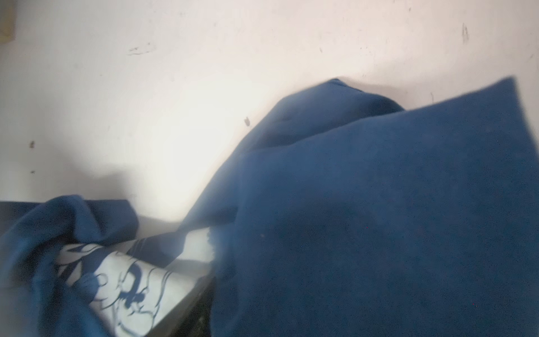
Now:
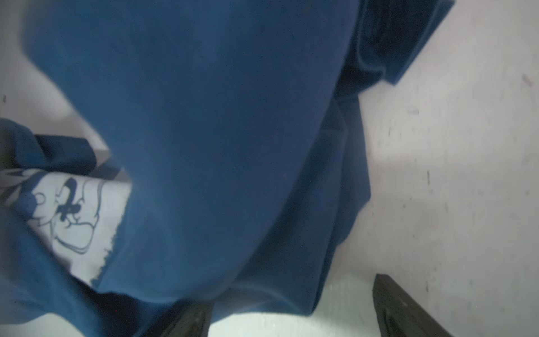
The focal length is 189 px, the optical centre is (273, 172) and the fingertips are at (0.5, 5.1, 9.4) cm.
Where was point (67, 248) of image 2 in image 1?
[129, 334]
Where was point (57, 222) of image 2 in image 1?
[120, 308]
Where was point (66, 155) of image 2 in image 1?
[115, 224]
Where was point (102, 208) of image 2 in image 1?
[163, 299]
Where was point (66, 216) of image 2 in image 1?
[130, 304]
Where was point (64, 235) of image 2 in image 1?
[127, 322]
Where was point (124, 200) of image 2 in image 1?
[184, 294]
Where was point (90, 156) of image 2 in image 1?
[133, 222]
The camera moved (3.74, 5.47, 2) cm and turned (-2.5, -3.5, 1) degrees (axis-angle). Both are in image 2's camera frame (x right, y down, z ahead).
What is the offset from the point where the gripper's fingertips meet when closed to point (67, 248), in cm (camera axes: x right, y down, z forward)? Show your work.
Same point in image 1: (129, 334)
Lens distortion: small
Corrected for the turn = (129, 334) rotated by (2.5, 3.5, -1) degrees = (153, 316)
Parallax in x = 153 - 67 = 86 px
Pixels from centre = 153 - 273 = -120 px
Depth = (focal length * move right - pixels from centre * move ahead) / parallax = (189 * 3.74 - (-120) * 2) / 86 = (706.86 - (-240)) / 86 = 946.86 / 86 = 11.0 cm
Right of the camera ≈ -12.0 cm
Down from the camera ≈ 4.1 cm
From the fingertips = (right, down, depth) - fingertips = (-12.0, 4.1, 11.0) - (0.5, 5.1, 9.4) = (-12.5, -1.0, 1.6) cm
Would closing now pinch that exact spot? no
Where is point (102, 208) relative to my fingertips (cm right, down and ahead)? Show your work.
Same point in image 1: (163, 299)
Lens distortion: small
Corrected for the turn = (163, 299) rotated by (2.5, 3.5, -1) degrees = (183, 285)
Parallax in x = 183 - 102 = 81 px
Pixels from centre = 183 - 273 = -90 px
Depth = (focal length * move right - pixels from centre * move ahead) / parallax = (189 * 3.74 - (-90) * 2) / 81 = (706.86 - (-180)) / 81 = 886.86 / 81 = 10.9 cm
Right of the camera = (x - centre x) * depth / focal length = (102 - 273) * 10.9 / 189 = -9.9 cm
Down from the camera = (y - centre y) * depth / focal length = (208 - 172) * 10.9 / 189 = 2.1 cm
From the fingertips = (right, down, depth) - fingertips = (-9.9, 2.1, 10.9) - (0.5, 5.1, 9.4) = (-10.4, -3.0, 1.5) cm
Would closing now pinch that exact spot? no
